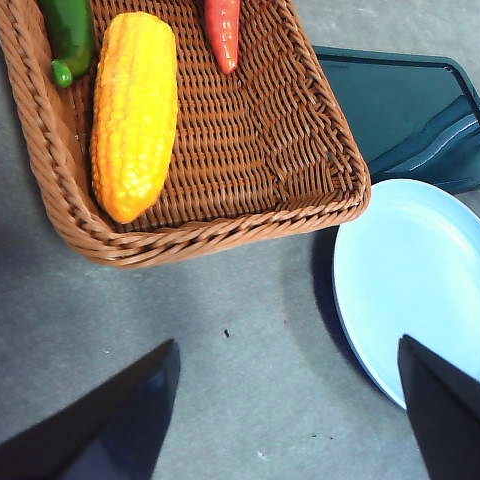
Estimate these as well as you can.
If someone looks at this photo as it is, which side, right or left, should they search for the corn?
left
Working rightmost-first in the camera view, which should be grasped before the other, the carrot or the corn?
the carrot
